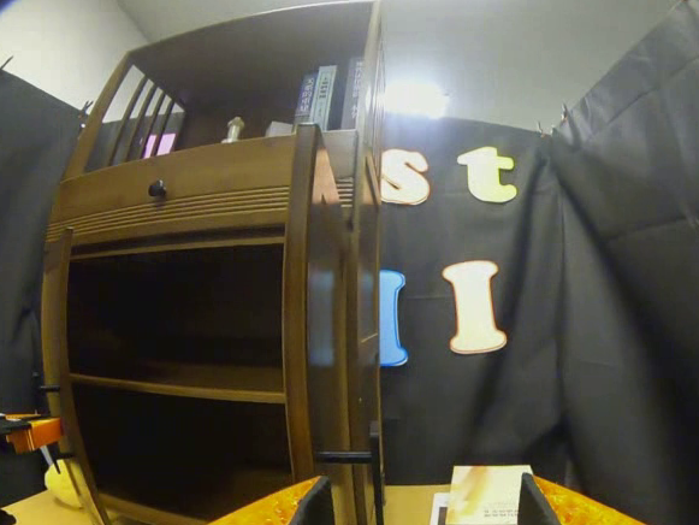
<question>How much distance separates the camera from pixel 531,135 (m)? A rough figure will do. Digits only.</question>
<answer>1.38</answer>
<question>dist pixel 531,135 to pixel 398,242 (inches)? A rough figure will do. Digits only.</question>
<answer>31</answer>
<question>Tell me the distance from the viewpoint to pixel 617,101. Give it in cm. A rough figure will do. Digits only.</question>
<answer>80</answer>
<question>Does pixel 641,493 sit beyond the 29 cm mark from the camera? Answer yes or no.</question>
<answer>Yes</answer>
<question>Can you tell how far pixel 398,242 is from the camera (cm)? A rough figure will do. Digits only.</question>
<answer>122</answer>
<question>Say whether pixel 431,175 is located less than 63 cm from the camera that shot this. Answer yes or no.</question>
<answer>No</answer>
